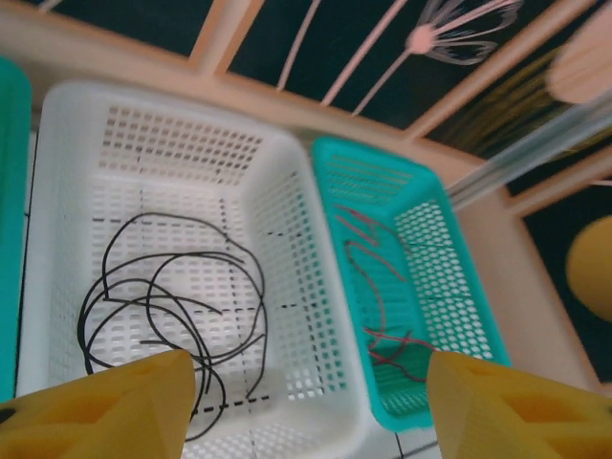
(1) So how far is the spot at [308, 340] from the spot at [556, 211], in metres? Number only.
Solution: 0.555
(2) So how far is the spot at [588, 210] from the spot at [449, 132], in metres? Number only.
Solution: 0.275
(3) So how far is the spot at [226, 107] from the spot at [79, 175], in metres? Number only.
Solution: 0.190
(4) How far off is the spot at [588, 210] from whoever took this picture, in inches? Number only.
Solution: 25.2
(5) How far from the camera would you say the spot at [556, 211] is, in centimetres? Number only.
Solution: 68.1
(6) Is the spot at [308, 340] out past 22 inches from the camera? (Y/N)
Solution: N
